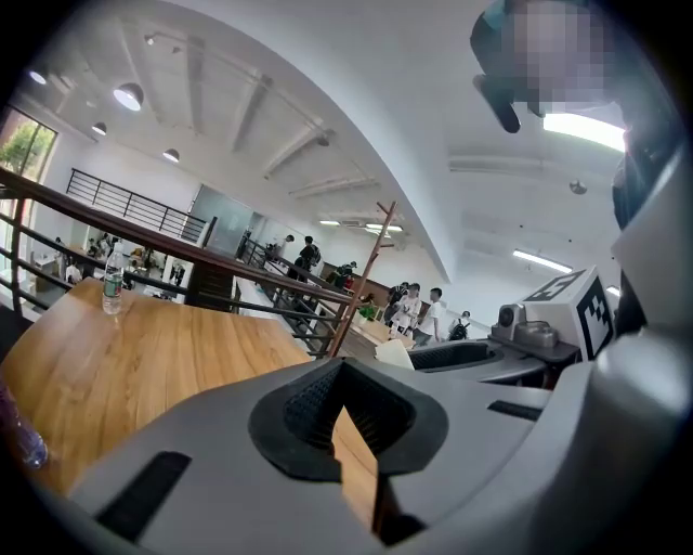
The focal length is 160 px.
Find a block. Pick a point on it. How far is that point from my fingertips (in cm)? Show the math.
Where the fingertips would meet: pixel (354, 352), depth ≈ 11.0 cm
Block: pixel (395, 352), depth ≈ 11.1 cm
Ahead = object depth - fingertip depth = 11.1 - 11.0 = 0.1 cm
Right of the fingertips ≈ 3.1 cm
Down from the fingertips ≈ 0.2 cm
Straight-line distance = sqrt(ahead^2 + right^2 + down^2) = sqrt(0.1^2 + 3.1^2 + 0.2^2) = 3.1 cm
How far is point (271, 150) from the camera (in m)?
3.602
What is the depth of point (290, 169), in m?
4.163
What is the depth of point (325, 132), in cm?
203.9
